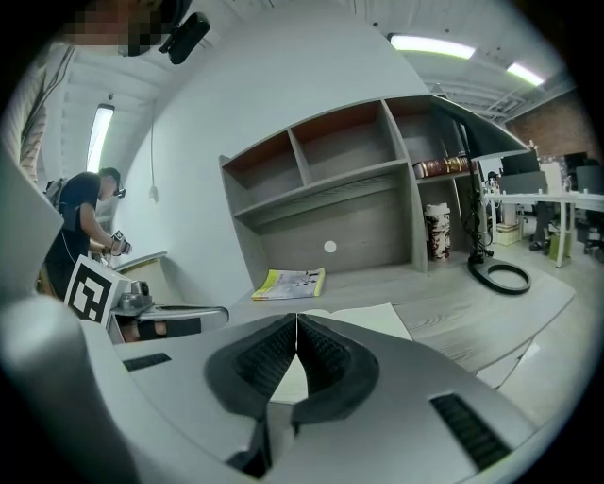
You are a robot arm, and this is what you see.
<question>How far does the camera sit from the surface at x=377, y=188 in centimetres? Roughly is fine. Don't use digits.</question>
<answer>Forty-four centimetres</answer>
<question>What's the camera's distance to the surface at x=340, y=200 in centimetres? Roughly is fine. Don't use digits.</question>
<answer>Fifty centimetres</answer>
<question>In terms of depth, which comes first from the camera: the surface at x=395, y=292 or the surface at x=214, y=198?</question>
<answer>The surface at x=395, y=292</answer>
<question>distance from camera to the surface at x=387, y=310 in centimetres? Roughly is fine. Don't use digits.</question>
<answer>Twenty-seven centimetres</answer>
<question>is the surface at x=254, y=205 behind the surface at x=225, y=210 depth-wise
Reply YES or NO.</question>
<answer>NO</answer>
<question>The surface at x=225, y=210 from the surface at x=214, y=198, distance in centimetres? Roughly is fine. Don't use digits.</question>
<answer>Ten centimetres</answer>
